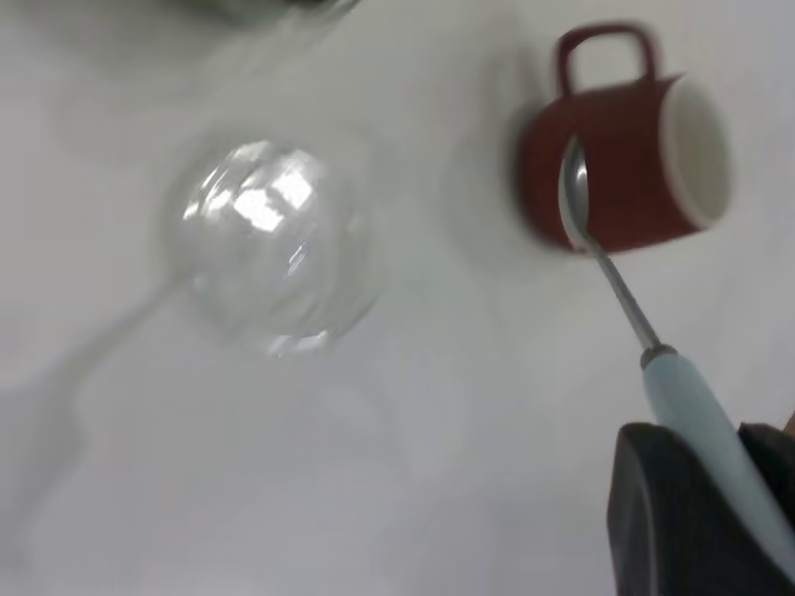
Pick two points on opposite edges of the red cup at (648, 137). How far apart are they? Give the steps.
Real size ~ 10.6 cm
Edge pixels: (519, 137), (724, 137)
Size in the image = 724 - 519 = 205 px
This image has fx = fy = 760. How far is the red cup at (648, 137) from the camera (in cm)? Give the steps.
Depth = focal length * real size / size in the image = 760 * 10.6 / 205 = 39.3 cm
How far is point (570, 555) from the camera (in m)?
0.44
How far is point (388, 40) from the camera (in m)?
0.36
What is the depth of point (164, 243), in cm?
27.4
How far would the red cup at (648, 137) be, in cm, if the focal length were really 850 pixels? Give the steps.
Depth = focal length * real size / size in the image = 850 * 10.6 / 205 = 44.0 cm
